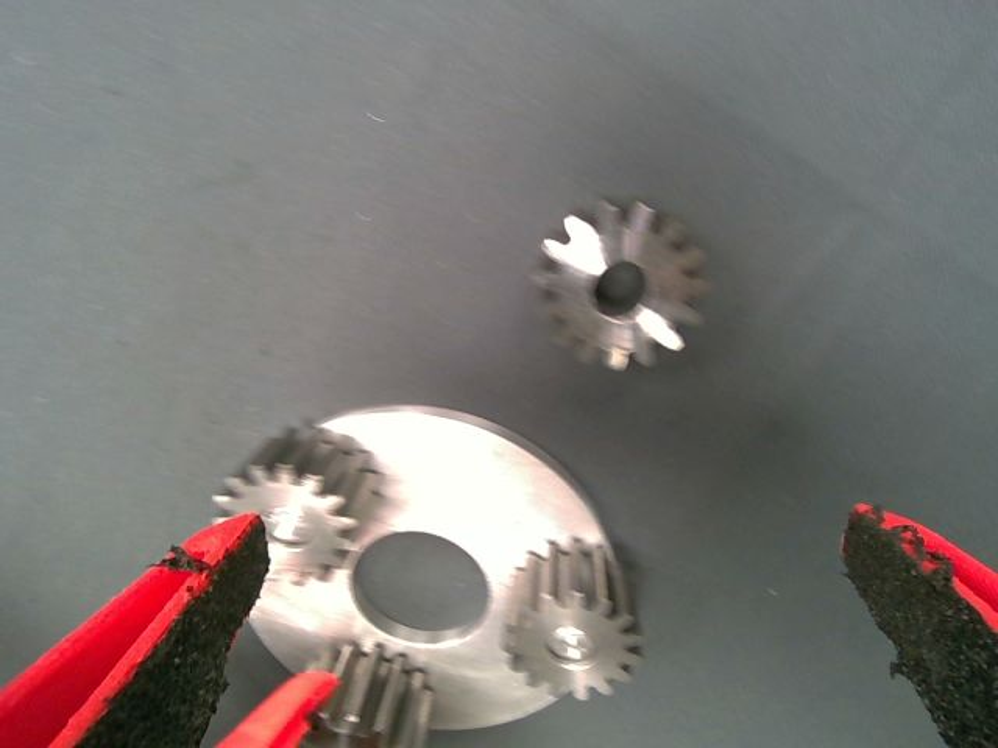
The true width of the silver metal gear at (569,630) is thirty-eight millimetres.
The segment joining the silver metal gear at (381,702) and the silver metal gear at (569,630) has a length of seventy-nine millimetres.
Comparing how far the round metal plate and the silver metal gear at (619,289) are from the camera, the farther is the round metal plate.
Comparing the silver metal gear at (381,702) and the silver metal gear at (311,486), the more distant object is the silver metal gear at (381,702).
